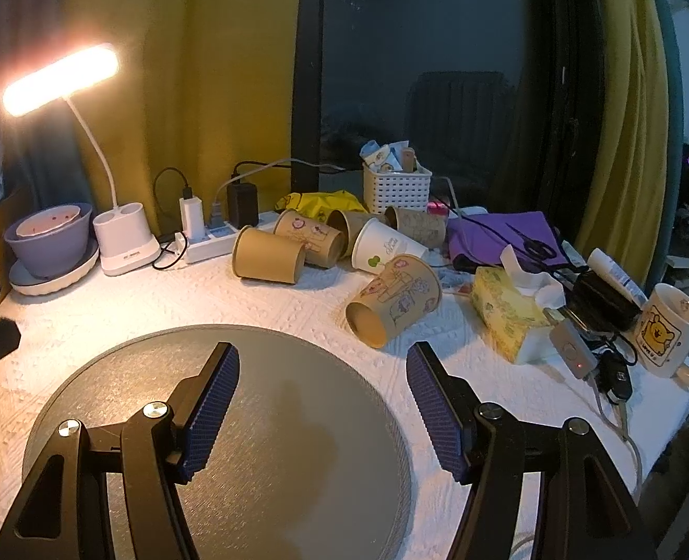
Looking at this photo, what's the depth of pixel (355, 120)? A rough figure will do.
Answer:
Looks like 0.61 metres.
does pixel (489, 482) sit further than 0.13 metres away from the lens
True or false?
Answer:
false
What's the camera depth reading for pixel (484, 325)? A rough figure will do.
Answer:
Looks like 0.34 metres.
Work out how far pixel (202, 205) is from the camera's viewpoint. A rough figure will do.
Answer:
Its depth is about 0.48 metres.
